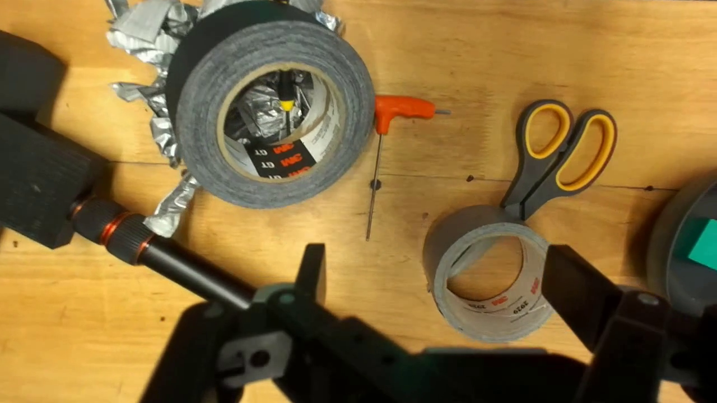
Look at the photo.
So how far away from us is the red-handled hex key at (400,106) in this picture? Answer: 31.8 centimeters.
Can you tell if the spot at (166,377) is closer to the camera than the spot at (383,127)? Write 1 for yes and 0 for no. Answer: 1
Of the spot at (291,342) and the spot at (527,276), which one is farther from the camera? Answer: The spot at (527,276).
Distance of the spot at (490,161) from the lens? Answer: 33.6 centimeters.
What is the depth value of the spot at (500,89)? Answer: 32.6 centimeters.
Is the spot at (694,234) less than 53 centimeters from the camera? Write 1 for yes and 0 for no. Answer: 1
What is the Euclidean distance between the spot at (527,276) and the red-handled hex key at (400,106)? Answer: 17.2 centimeters.
